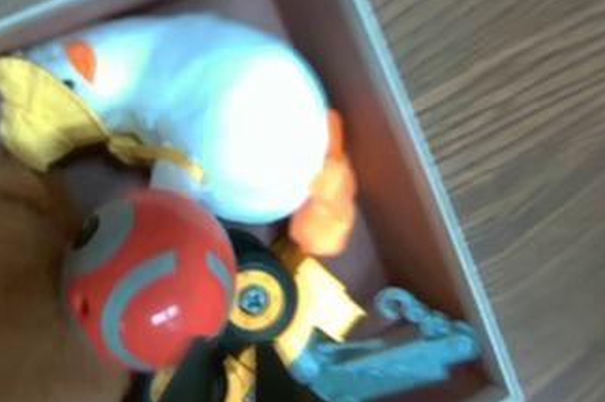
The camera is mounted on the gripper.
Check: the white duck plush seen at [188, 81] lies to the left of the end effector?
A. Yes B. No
A
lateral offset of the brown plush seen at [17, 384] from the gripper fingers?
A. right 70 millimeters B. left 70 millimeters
B
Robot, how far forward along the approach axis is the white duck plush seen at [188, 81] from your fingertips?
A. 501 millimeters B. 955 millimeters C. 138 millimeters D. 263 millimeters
C
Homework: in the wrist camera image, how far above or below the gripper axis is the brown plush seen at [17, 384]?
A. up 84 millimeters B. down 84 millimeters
B
